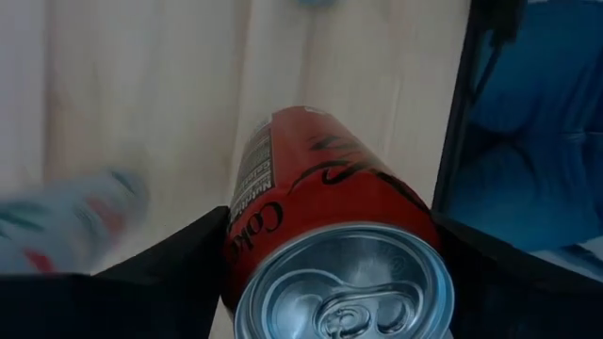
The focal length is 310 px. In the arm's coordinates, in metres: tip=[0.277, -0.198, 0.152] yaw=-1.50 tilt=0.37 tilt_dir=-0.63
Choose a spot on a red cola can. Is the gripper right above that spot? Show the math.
Red cola can: pixel (329, 217)
Where the gripper would land: (331, 225)
Error right in the picture ≈ -0.013 m
Error up in the picture ≈ 0.012 m
Picture right, in the arm's axes = (cos(yaw), sin(yaw)) = (cos(-1.50), sin(-1.50)) = (0.071, -0.997)
Picture up, in the arm's axes = (-sin(yaw), cos(yaw)) = (0.997, 0.071)
Move = error right × picture right + error up × picture up = -0.013 × (0.071, -0.997) + 0.012 × (0.997, 0.071) = (0.011, 0.014) m
New position = tip + move = (0.277, -0.198) + (0.011, 0.014) = (0.288, -0.184) m
Length of the move = √(0.011² + 0.014²) = 0.018 m
Lined up (within 0.02 m)? 0.018 < 0.02, so yes
